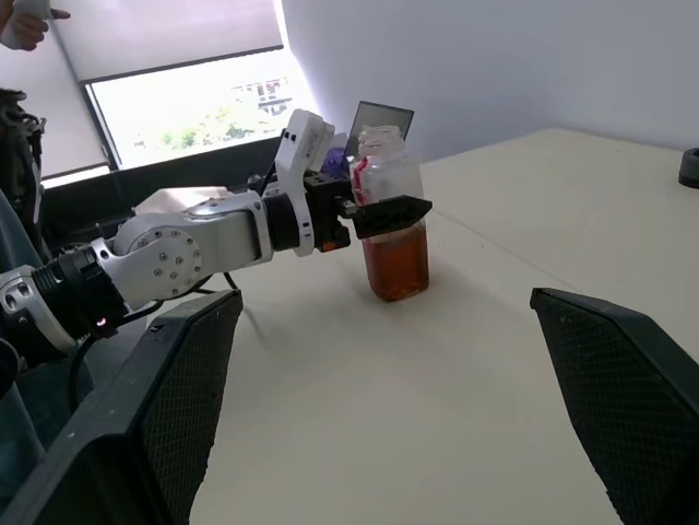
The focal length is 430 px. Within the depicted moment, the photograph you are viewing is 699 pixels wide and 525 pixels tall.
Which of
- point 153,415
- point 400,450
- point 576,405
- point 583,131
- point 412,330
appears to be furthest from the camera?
point 583,131

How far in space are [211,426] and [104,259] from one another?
26.3cm

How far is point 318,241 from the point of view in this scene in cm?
37.5

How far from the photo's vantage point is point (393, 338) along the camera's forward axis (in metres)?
0.367

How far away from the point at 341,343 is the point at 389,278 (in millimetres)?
77

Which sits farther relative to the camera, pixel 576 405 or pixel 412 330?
pixel 412 330

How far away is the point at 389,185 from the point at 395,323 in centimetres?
12.2

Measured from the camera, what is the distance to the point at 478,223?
1.723 feet

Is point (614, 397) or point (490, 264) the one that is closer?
point (614, 397)

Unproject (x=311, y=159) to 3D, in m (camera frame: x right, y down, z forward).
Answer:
(-0.025, -0.085, 0.355)

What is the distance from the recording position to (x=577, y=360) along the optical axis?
8.4 cm

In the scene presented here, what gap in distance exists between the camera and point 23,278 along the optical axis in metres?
0.295

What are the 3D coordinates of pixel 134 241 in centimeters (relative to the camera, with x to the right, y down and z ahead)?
(-14.6, -1.5, 30.2)

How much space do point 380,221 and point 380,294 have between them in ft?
0.296

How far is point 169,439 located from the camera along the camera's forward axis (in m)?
0.064

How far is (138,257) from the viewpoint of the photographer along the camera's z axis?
0.991ft

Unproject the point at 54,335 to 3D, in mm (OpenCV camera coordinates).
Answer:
(-198, 50, 293)

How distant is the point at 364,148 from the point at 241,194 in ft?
0.353

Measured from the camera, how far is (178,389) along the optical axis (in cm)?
6.8

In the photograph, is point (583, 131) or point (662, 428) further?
point (583, 131)

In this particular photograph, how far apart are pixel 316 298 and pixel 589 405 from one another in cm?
36.6

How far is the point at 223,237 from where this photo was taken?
33.5cm

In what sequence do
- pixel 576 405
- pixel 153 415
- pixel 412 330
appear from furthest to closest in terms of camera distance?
pixel 412 330 → pixel 576 405 → pixel 153 415
